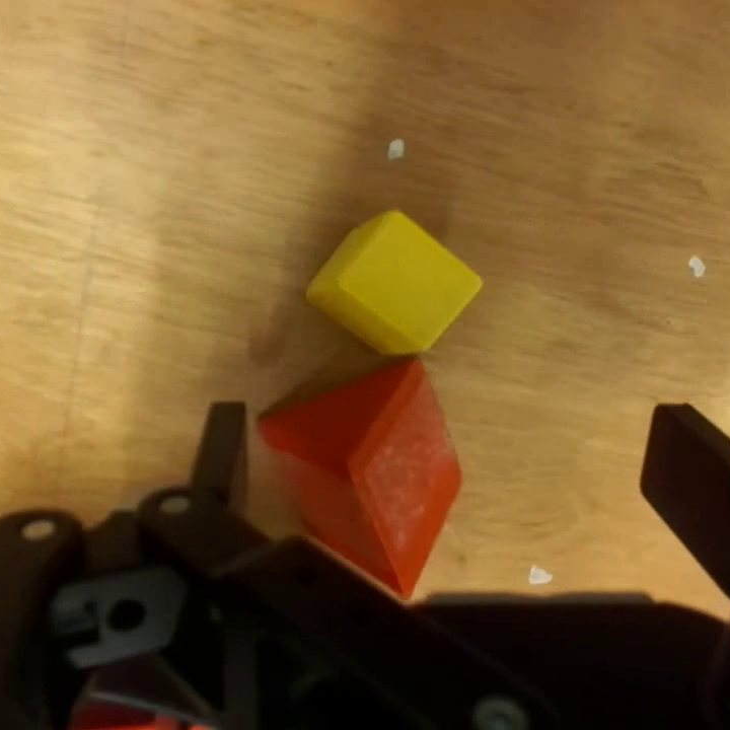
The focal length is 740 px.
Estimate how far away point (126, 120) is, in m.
0.168
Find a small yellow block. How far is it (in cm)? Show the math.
Pixel: (391, 287)
Endpoints: (340, 244), (444, 329)
Size in pixels = √((444 − 340)² + (329 − 244)²) = 134 px
True size ≈ 3.0 cm
Depth = focal length × true size / size in pixels = 740 × 3.0 / 134 = 16.6 cm
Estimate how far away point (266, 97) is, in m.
0.168
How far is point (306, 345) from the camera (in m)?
0.191
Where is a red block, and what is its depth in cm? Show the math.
Pixel: (360, 442)
Endpoints: (337, 388), (416, 582)
Size in pixels = √((416 − 337)² + (582 − 388)²) = 209 px
True size ≈ 4.9 cm
Depth = focal length × true size / size in pixels = 740 × 4.9 / 209 = 17.3 cm
